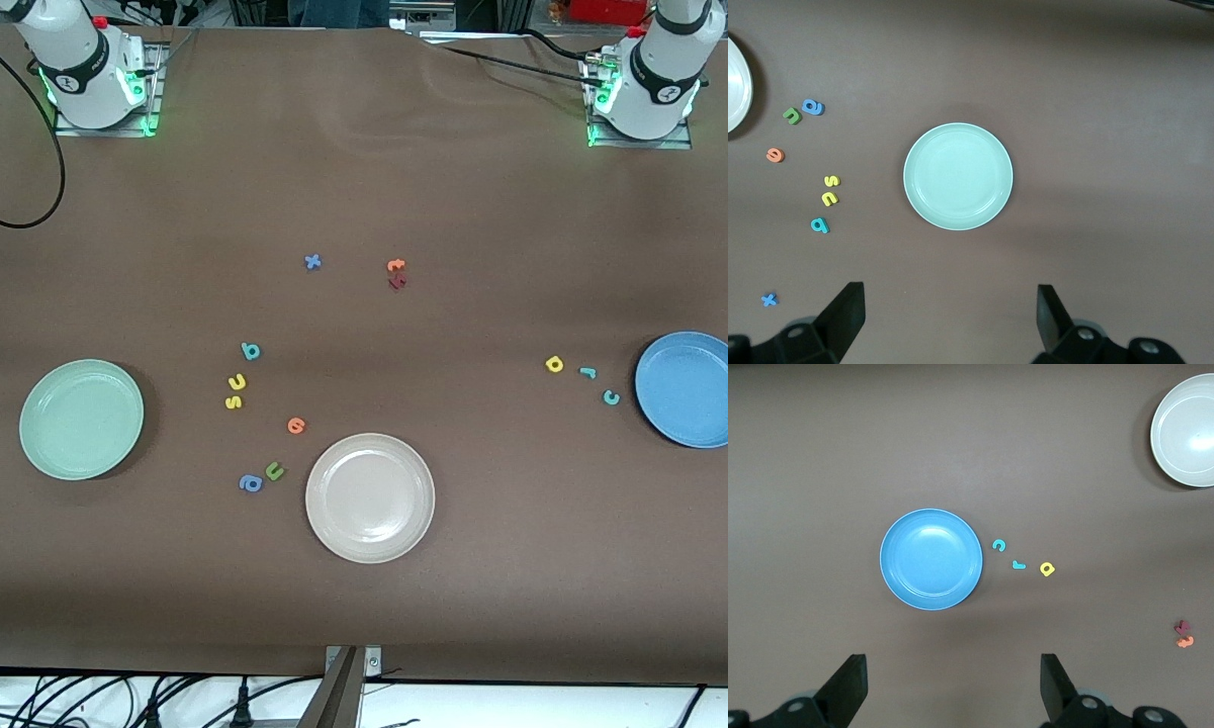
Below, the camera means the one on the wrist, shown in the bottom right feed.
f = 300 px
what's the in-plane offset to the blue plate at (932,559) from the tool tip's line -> Left by 2.9 in; up by 0.2 in
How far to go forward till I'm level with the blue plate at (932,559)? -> 16.7 in
